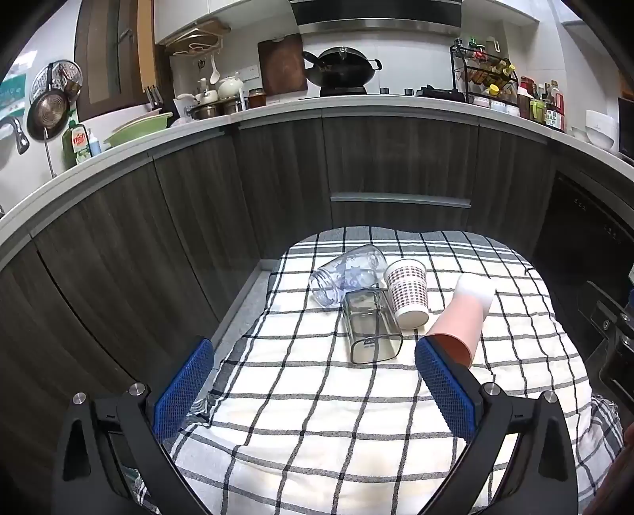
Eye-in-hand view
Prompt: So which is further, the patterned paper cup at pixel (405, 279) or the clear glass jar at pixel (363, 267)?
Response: the clear glass jar

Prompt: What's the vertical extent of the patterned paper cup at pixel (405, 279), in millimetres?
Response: about 64 mm

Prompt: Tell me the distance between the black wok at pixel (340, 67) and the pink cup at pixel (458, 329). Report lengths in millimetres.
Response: about 1024 mm

